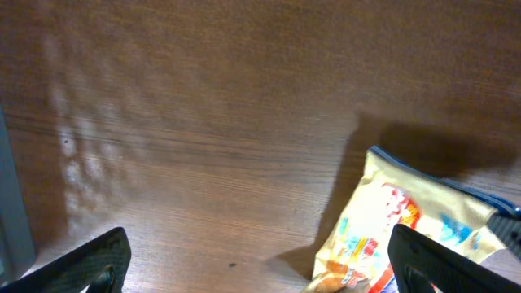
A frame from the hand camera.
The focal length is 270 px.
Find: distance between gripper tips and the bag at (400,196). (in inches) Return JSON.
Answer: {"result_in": 6.2}
